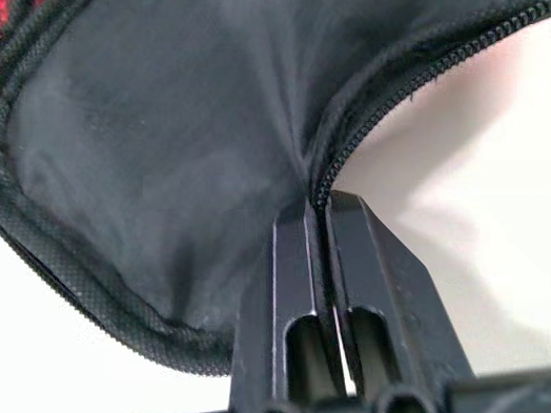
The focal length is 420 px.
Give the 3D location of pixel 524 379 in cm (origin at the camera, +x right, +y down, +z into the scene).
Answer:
(2.8, 2.0, 4.7)

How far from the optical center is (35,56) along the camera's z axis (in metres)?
0.13

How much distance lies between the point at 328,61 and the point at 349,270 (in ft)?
0.18

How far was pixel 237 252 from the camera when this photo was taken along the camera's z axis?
0.348 ft

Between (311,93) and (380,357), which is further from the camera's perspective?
(311,93)

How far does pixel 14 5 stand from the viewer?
0.13 m

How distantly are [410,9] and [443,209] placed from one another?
0.05 meters

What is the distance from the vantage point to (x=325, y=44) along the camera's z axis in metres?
0.10

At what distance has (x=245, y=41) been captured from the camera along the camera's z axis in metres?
0.11

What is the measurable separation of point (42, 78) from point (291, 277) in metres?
0.11

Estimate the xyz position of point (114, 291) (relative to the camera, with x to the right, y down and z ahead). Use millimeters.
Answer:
(-44, 23, 113)

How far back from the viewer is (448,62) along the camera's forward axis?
0.09 metres

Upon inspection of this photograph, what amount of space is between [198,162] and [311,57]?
0.04 metres

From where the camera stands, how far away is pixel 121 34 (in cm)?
12.5

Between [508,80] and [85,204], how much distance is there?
4.65 inches

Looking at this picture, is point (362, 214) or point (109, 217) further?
point (109, 217)

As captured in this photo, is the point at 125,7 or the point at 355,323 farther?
the point at 125,7

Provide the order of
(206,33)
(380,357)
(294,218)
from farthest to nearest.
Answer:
(206,33) > (294,218) > (380,357)

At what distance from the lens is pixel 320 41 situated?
0.10 meters

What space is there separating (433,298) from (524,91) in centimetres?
6.6

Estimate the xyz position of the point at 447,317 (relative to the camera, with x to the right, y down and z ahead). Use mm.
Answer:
(25, 16, 60)

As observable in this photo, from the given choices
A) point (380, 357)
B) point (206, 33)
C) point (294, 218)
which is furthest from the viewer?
point (206, 33)

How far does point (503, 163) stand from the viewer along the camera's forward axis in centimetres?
10.1
